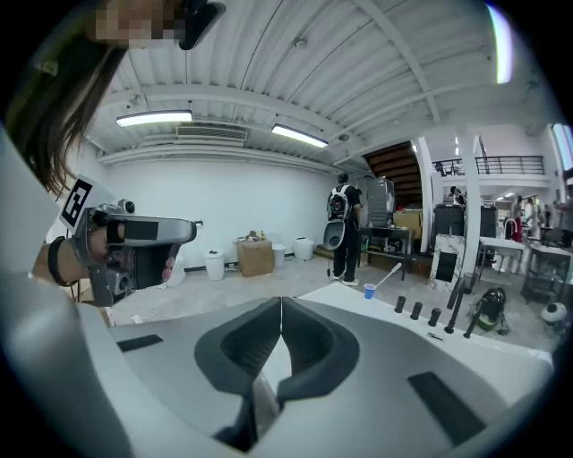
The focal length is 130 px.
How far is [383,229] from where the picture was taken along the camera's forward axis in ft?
6.775

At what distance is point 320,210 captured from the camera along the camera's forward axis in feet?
13.229

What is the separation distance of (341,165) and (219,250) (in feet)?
12.478

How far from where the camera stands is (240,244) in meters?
2.494

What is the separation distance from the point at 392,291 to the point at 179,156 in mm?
4522

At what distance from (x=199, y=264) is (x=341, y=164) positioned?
14.582 ft

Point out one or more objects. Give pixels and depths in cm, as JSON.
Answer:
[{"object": "person", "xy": [350, 243], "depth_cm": 185.0}, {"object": "blue cup", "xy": [370, 292], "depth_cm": 69.3}]

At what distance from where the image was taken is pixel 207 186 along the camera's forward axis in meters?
2.604

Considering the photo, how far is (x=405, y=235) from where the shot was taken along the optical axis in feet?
5.807

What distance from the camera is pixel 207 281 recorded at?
7.098 ft

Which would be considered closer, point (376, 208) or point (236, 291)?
point (236, 291)

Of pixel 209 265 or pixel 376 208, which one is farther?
pixel 376 208

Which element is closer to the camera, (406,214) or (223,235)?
(406,214)

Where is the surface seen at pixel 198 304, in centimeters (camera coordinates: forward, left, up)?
(148.3, 112.4, -96.5)

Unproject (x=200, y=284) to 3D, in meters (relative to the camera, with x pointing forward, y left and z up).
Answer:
(2.021, 1.433, -0.918)

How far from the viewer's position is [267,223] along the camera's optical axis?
3272 mm

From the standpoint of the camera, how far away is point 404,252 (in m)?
2.156

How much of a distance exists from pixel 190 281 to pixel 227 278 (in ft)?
2.377
